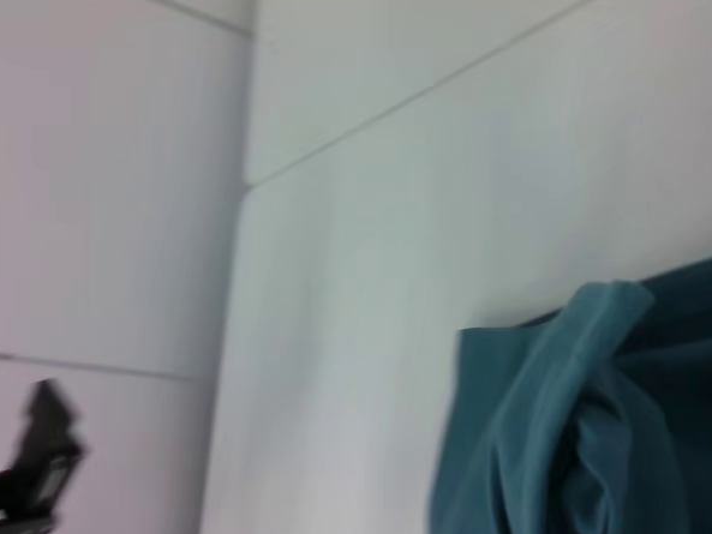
Operator: Nearer to camera: point column 552, row 93, or point column 419, row 105?
Robot: Point column 552, row 93.
Operator: ok so point column 118, row 286 and point column 652, row 391, which one is further away from the camera in this shot
Robot: Point column 118, row 286.
Operator: depth from camera for point column 636, row 191
Robot: About 34.8 cm.
Operator: Length of the straight line joining point column 652, row 391 and point column 419, row 105?
Robot: About 28.1 cm.
Operator: farther from camera: point column 422, row 503 than point column 301, row 457? (yes/no)
Robot: No.
Operator: What's the length of the vector from point column 552, row 93 to point column 118, row 286?
Robot: About 49.8 cm.
